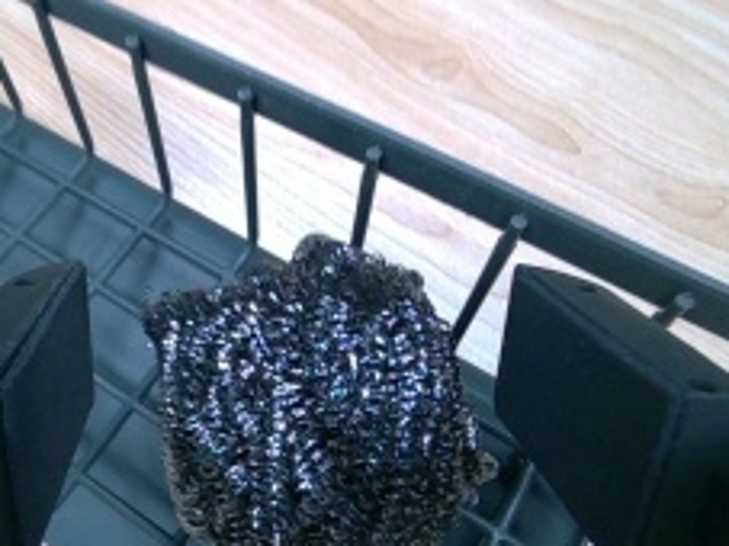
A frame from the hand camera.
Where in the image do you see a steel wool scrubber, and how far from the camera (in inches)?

[316, 409], 4.4 in

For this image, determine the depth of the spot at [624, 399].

~3.2 in

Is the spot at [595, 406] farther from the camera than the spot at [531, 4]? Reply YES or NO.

NO

